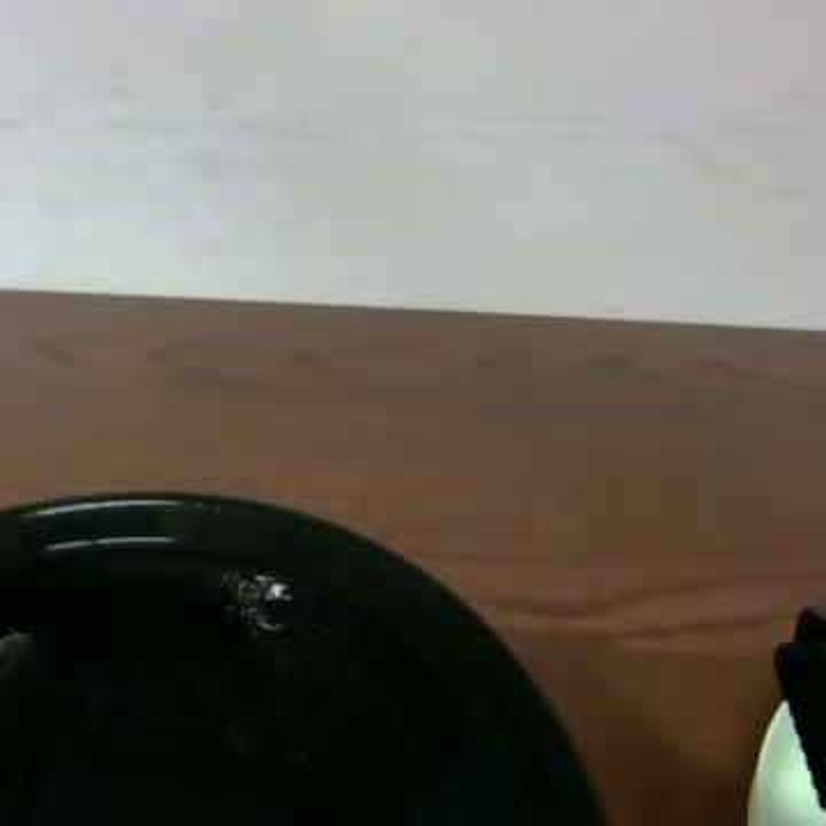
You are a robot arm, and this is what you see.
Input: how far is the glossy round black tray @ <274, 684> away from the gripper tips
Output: 21.0 cm
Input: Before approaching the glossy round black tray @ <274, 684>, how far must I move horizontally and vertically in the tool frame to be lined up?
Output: left 4.8 cm / down 14.4 cm
